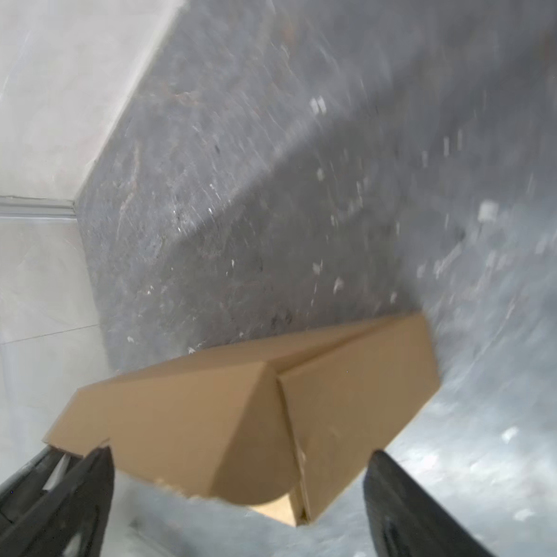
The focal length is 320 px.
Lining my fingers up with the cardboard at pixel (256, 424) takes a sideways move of 5 mm to the right.
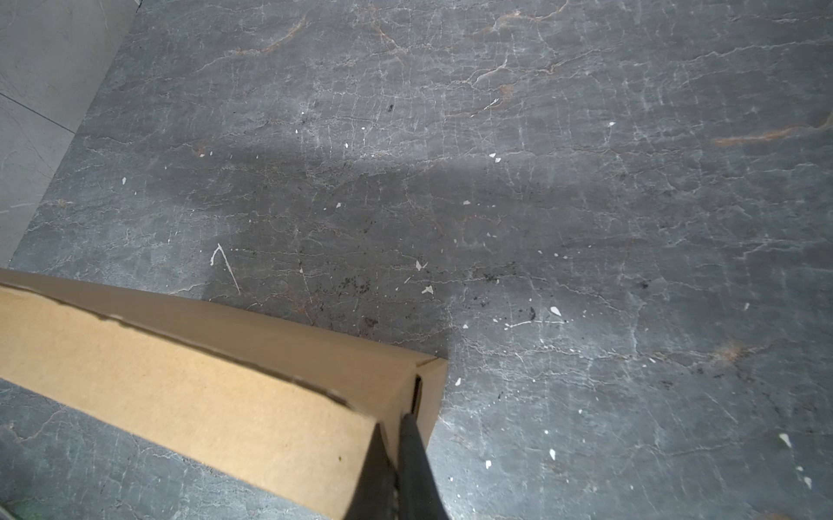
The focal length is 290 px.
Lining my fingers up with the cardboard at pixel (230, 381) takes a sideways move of 54 mm to the left.
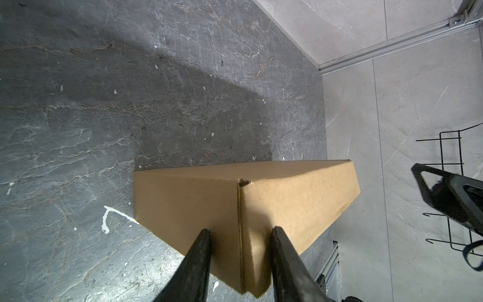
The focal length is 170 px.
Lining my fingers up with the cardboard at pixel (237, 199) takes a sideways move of 2 mm to the left.
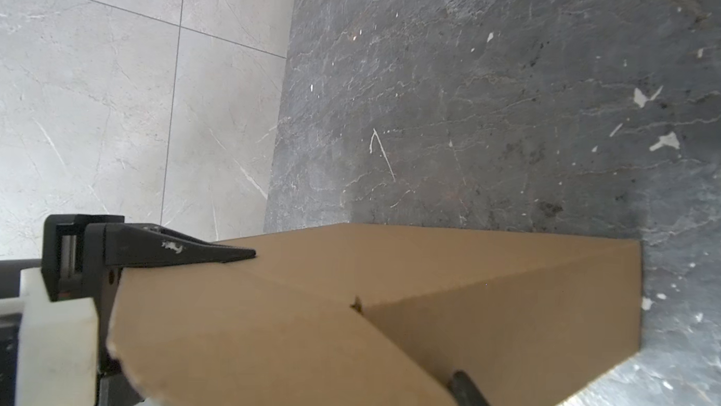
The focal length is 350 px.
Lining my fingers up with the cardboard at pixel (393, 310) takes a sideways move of 6 mm to the right.
